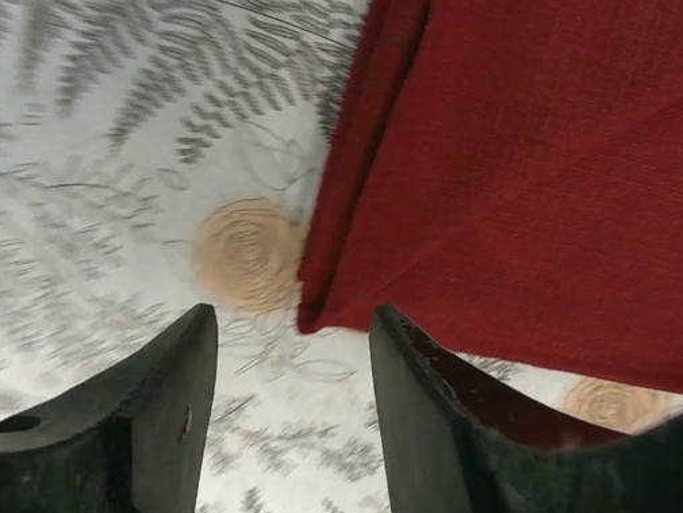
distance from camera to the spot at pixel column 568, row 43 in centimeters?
18.1
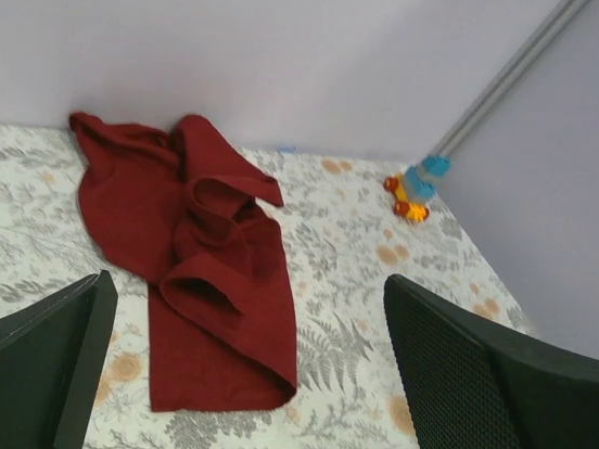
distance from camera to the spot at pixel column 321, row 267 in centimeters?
67.6
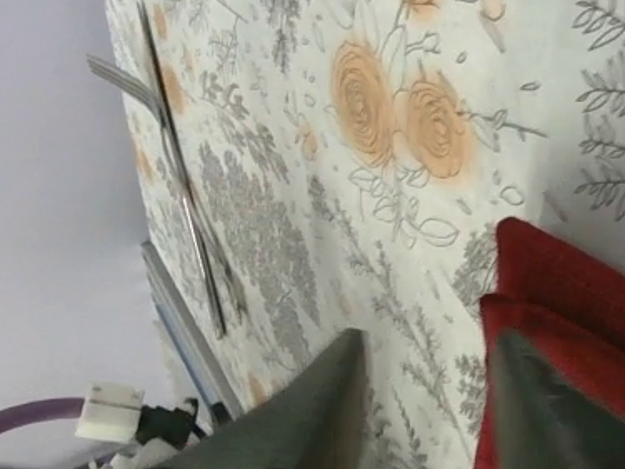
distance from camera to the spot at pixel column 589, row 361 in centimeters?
13.8
